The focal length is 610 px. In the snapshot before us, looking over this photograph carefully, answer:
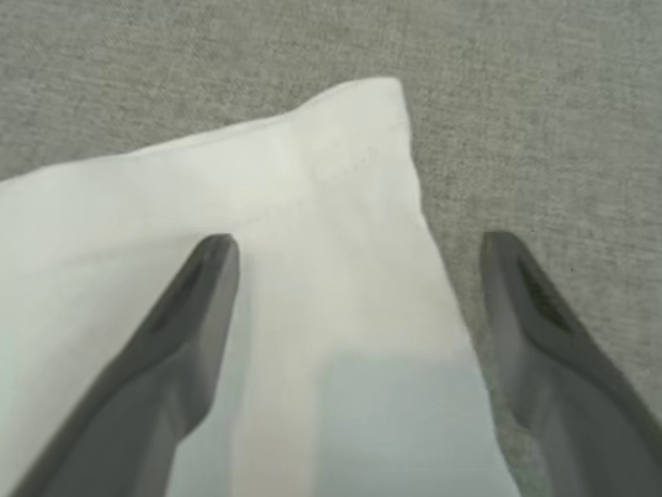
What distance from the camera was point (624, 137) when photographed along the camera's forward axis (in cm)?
12.3

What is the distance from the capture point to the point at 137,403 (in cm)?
7.3

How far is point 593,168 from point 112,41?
4.09 inches

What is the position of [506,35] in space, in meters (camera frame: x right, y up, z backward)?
(0.039, 0.047, -0.131)

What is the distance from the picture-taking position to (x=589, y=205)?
0.118 m

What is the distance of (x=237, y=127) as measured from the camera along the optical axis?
0.120 meters

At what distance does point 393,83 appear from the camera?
12.4 cm

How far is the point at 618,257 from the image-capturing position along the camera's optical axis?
4.49 inches

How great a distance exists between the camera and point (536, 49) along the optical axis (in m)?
0.130

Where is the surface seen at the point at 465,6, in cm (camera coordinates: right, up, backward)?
(3.0, 5.4, -13.3)

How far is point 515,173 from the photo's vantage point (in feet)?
0.393

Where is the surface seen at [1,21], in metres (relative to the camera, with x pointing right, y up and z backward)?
(-0.072, 0.049, -0.128)

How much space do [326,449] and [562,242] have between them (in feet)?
0.192

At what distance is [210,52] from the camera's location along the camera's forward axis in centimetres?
12.7
